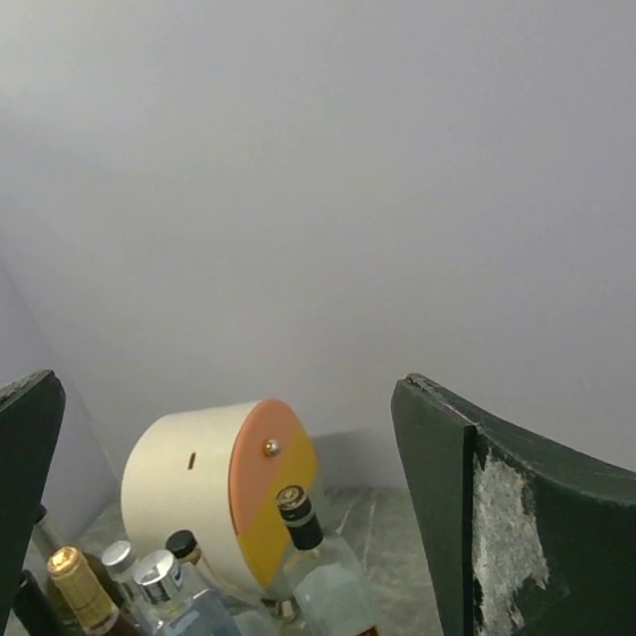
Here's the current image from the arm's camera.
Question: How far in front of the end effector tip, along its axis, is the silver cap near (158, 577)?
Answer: About 4.4 centimetres.

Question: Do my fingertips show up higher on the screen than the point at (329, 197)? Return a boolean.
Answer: False.

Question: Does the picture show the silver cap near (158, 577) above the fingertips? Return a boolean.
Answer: False.

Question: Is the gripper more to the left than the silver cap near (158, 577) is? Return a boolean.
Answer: False

